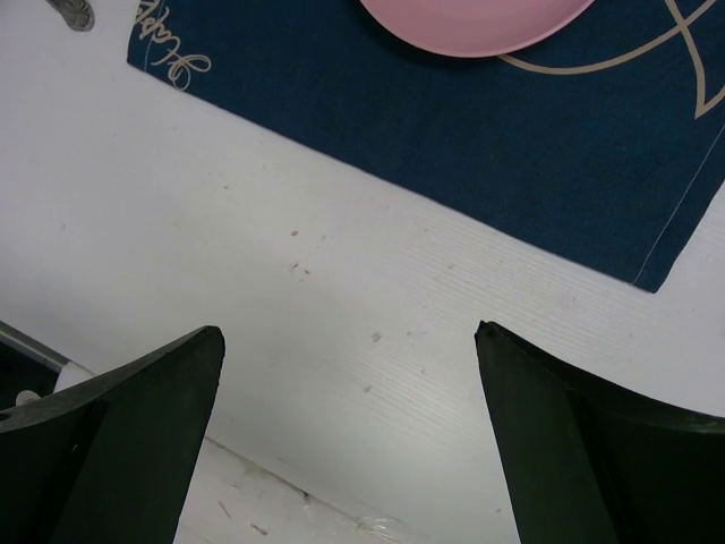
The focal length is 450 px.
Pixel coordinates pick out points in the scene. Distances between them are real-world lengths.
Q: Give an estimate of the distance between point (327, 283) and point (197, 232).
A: 12.2 cm
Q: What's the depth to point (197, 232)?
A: 38.3 cm
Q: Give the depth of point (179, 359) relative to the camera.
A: 11.5 cm
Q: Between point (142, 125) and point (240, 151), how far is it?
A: 9.2 cm
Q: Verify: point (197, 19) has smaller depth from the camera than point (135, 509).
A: No
